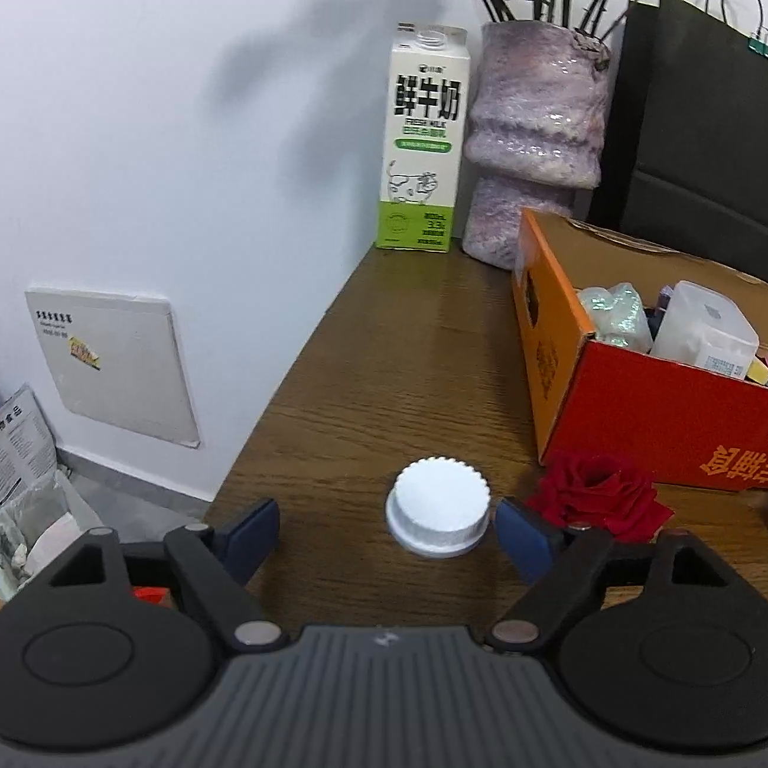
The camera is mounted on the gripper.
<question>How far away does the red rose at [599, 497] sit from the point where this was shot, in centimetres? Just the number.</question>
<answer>14.8</answer>
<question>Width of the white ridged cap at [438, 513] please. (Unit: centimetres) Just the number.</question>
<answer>4.1</answer>
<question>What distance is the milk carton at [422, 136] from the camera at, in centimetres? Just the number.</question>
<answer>35.4</answer>
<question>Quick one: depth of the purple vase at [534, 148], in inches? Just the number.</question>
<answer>12.5</answer>
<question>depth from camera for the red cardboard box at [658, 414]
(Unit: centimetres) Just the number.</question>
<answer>16.6</answer>
